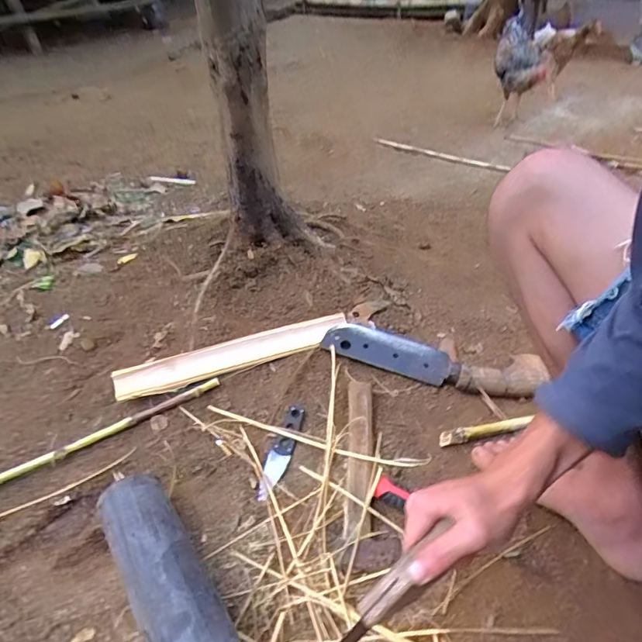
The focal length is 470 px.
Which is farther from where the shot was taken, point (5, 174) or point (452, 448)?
point (5, 174)

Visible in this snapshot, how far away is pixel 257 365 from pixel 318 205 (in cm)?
70.3

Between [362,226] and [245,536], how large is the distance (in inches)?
32.00

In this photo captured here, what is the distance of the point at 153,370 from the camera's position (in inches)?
29.50

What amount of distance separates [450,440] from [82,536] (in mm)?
523

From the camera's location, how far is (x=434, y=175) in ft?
5.29

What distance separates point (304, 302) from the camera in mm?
886

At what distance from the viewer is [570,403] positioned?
1.314ft

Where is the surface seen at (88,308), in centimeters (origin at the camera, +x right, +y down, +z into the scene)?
(-45.5, -2.5, 91.3)

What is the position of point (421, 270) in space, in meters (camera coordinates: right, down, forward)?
(0.222, -0.112, 1.035)

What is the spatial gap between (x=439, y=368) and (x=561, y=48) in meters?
2.35

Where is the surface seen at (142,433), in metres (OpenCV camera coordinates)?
(-0.274, 0.172, 0.718)

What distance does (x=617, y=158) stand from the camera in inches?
65.55

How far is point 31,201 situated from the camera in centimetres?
146.1

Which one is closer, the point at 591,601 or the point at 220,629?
the point at 220,629

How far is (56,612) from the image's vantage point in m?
0.55

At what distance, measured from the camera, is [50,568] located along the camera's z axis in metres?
0.59

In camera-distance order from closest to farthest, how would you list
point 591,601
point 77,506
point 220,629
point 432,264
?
point 220,629, point 591,601, point 77,506, point 432,264

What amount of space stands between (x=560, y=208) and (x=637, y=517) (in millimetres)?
356

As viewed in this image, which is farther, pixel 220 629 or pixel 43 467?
pixel 43 467

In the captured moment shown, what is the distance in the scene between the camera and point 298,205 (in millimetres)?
1336

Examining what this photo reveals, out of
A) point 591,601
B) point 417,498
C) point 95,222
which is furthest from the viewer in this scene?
point 95,222

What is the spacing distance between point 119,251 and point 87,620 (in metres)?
0.80
